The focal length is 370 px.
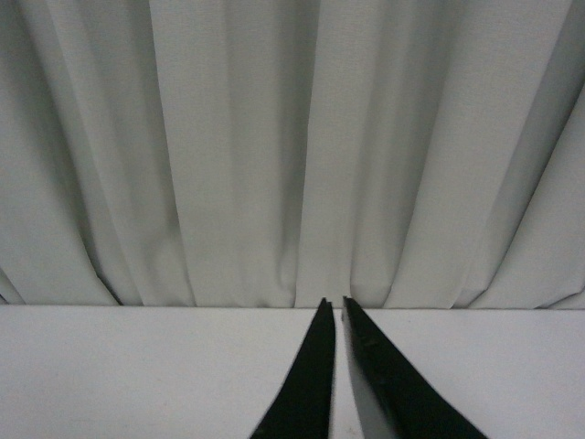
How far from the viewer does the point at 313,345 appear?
7.8 cm

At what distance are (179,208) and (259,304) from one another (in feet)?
0.642

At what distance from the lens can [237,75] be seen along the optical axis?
32.2 centimetres

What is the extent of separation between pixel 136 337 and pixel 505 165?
488 mm

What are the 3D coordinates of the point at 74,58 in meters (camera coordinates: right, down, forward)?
(-0.189, -0.143, 0.312)

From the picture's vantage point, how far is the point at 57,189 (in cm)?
40.8

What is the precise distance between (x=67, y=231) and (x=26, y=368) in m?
0.178

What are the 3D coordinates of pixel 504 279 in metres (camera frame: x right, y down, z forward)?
(0.280, 0.074, 0.479)

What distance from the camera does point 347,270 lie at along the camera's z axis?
0.459 metres

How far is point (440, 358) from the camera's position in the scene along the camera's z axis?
0.461 m

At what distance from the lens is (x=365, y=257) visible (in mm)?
460

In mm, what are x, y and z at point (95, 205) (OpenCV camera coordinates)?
(-240, -23, 440)

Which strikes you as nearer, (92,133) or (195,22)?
(195,22)

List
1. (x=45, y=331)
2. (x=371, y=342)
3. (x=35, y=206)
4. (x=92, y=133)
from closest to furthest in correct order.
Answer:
1. (x=371, y=342)
2. (x=92, y=133)
3. (x=35, y=206)
4. (x=45, y=331)

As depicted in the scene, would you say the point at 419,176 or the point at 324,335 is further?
the point at 419,176

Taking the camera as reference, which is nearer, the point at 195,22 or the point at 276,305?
the point at 195,22

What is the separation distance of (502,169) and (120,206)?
1.335 ft

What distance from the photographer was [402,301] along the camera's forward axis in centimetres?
51.3

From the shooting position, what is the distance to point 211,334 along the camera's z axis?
0.494 metres

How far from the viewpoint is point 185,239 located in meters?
0.436

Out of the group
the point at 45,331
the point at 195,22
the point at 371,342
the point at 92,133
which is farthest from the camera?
the point at 45,331

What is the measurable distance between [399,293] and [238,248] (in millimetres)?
229

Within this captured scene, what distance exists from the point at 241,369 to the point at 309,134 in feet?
0.963
